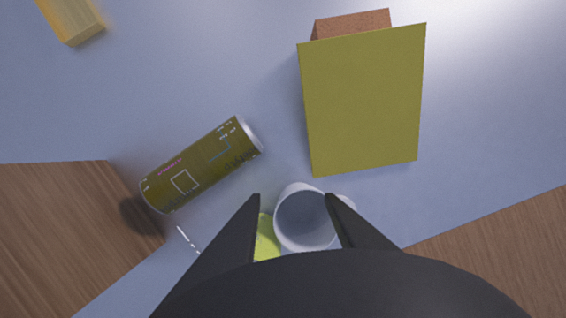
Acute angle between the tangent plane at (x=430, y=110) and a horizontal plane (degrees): 0
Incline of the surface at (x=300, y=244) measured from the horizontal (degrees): 87
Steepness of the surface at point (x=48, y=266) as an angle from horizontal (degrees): 90
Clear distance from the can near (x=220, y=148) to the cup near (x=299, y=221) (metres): 0.050
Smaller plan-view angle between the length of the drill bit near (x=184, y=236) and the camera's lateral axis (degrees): 52
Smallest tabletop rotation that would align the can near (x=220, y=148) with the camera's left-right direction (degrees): 34
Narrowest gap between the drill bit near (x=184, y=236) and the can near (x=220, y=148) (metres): 0.027
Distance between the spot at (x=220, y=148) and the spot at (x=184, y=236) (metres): 0.133
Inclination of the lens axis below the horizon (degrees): 88
